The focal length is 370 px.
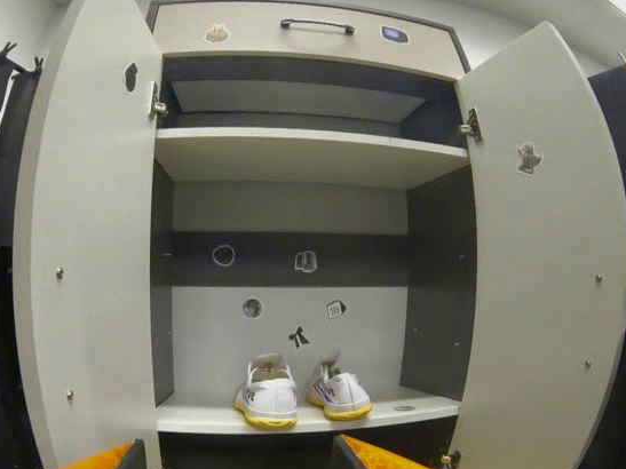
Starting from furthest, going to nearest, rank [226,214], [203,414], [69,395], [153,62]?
[226,214], [203,414], [153,62], [69,395]

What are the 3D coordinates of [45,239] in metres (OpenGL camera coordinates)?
(-0.154, 0.002, -0.172)

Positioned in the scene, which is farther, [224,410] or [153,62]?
[224,410]

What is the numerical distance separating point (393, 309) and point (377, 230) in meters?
0.182

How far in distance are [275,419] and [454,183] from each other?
47.6 centimetres

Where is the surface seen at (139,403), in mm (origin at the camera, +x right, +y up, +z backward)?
(-183, -203, -318)

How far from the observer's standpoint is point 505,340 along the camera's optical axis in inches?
15.38

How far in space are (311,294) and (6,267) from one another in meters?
0.754

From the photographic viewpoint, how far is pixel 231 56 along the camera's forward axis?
0.449 metres

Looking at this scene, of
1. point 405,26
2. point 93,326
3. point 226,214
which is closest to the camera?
point 93,326

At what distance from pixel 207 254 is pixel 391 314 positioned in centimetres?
38.8

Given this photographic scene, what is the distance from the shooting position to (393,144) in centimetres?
48.7

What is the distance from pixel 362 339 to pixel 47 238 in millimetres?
626

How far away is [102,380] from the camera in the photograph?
0.237 m

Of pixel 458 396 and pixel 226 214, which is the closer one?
pixel 458 396

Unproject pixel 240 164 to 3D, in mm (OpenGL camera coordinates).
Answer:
(-112, 131, -572)

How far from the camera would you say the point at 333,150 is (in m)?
0.516

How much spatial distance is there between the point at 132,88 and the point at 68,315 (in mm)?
264

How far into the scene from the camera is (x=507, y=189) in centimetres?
41.7

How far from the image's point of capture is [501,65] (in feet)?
1.293

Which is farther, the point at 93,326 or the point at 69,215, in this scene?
the point at 93,326

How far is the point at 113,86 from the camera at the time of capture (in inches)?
10.52

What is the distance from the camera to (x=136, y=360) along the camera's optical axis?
0.329 m
